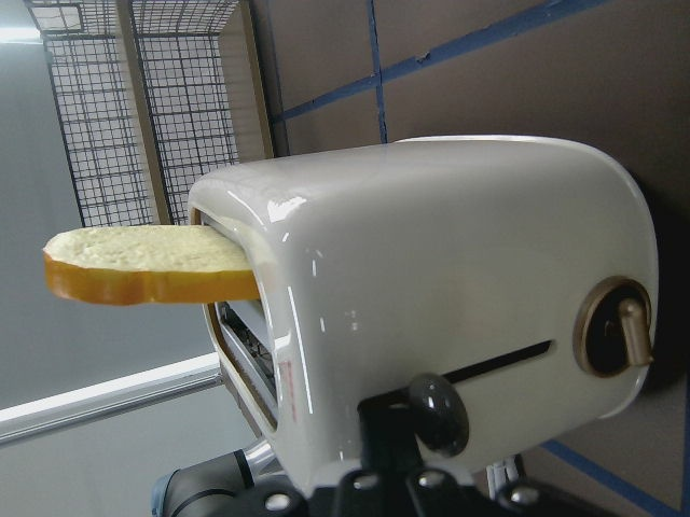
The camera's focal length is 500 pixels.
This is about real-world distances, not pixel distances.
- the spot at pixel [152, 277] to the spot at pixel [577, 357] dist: 6.3 in
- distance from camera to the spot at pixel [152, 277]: 7.4 in
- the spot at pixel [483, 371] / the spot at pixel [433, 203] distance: 2.4 in
